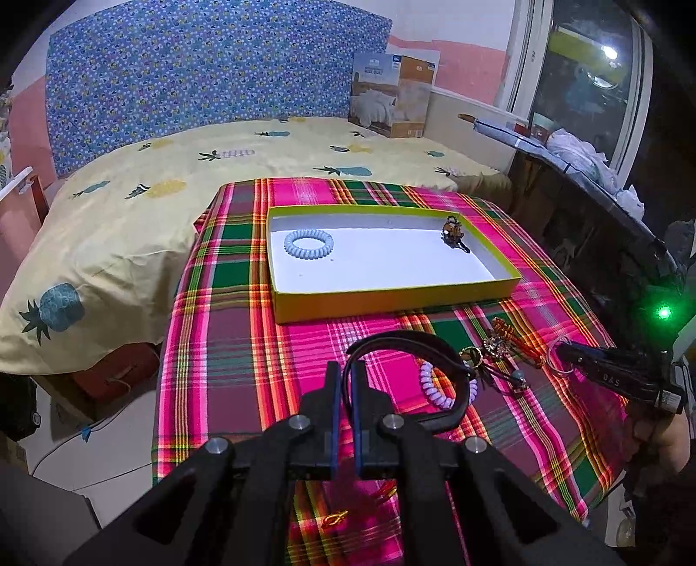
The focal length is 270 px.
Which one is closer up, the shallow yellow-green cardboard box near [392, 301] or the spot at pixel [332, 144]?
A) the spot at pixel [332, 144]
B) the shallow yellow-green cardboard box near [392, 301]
B
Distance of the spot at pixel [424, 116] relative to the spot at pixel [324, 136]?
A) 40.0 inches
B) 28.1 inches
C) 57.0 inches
B
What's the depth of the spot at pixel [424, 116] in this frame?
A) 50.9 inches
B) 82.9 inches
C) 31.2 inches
A
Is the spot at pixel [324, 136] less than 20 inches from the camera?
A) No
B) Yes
A
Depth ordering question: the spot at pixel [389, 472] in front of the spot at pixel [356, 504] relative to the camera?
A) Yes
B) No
A
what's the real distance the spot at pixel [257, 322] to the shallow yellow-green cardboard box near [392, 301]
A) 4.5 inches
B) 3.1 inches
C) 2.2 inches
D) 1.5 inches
A
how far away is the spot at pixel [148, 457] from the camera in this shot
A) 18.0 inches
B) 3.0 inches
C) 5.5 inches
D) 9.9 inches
A
